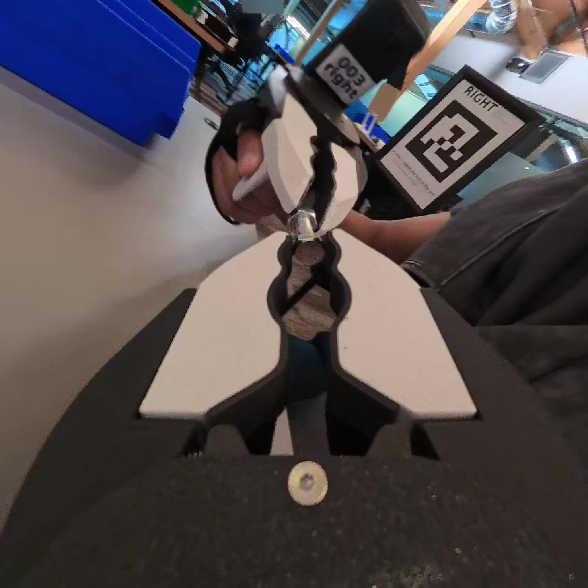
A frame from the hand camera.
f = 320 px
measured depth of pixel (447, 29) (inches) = 126.6
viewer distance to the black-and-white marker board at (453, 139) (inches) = 27.2
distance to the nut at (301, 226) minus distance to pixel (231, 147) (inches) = -3.0
